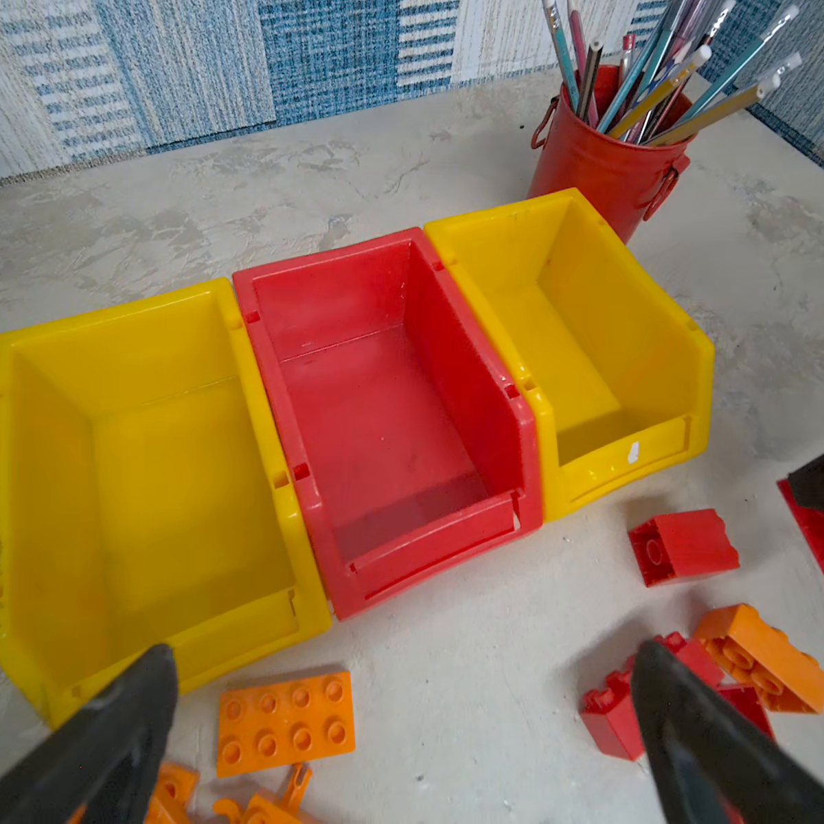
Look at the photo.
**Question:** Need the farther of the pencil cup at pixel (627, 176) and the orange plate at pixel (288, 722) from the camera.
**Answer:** The pencil cup.

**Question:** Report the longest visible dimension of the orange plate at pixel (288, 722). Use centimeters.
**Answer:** 6.2 centimeters.

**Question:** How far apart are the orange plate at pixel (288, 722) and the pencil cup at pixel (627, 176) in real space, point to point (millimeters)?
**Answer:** 365 millimeters.

